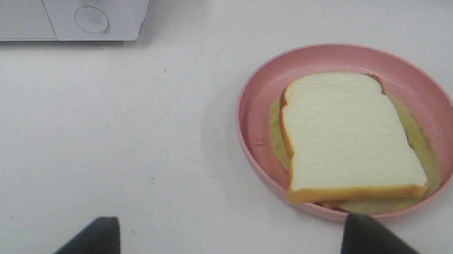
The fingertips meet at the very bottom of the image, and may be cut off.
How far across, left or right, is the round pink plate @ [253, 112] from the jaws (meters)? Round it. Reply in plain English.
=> Compared with the fingertips, the round pink plate @ [253, 112] sits off to the side by 0.03m right.
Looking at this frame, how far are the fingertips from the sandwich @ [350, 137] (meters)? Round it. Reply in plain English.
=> The sandwich @ [350, 137] is located 0.28m from the end effector's fingertips.
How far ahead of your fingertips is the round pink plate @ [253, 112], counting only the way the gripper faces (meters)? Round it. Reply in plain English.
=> The remaining forward travel before the fingers are even with the round pink plate @ [253, 112] is 0.33m.
